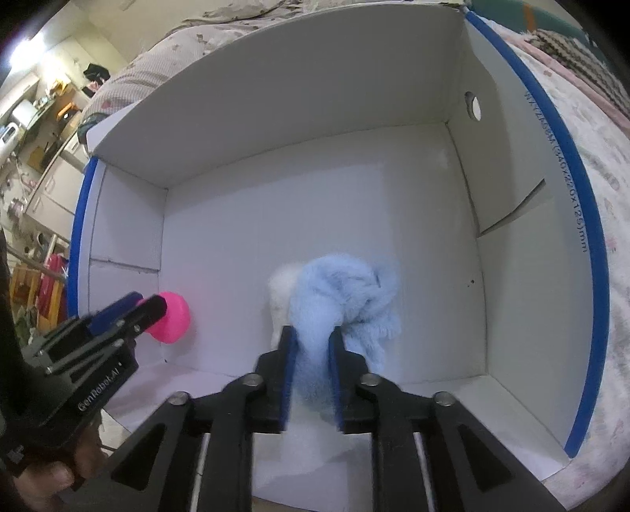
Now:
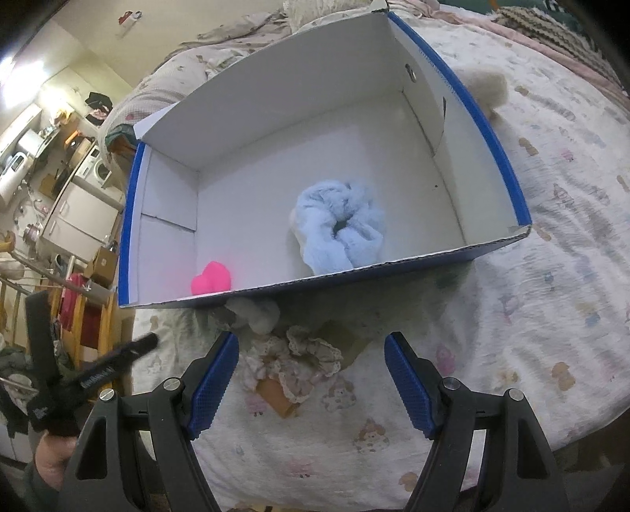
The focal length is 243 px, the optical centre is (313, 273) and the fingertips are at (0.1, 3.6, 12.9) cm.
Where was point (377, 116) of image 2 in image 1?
[410, 154]
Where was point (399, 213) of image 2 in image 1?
[420, 314]
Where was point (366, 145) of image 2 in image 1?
[391, 198]
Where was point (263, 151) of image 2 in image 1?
[247, 174]
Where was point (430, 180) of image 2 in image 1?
[468, 271]
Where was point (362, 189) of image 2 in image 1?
[394, 290]
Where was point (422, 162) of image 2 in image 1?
[462, 241]
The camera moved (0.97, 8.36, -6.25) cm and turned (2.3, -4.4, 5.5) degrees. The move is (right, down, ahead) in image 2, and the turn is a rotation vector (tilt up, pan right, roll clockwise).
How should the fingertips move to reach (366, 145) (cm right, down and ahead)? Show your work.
In image 1: (391, 198)
Lens distortion: too large to triangulate
Estimated depth ≈ 23.6 cm
Right of the camera ≈ 5.9 cm
Down from the camera ≈ -14.0 cm
From the fingertips = (right, down, depth) − fingertips = (5.9, -14.0, 23.6) − (0.1, 3.6, 12.9) = (5.8, -17.6, 10.7) cm
Between the fingers? no
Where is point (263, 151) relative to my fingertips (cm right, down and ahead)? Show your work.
In image 1: (247, 174)
Lens distortion: too large to triangulate
Estimated depth ≈ 29.1 cm
Right of the camera ≈ -6.7 cm
Down from the camera ≈ -16.4 cm
From the fingertips = (right, down, depth) − fingertips = (-6.7, -16.4, 29.1) − (0.1, 3.6, 12.9) = (-6.8, -20.0, 16.2) cm
Between the fingers? no
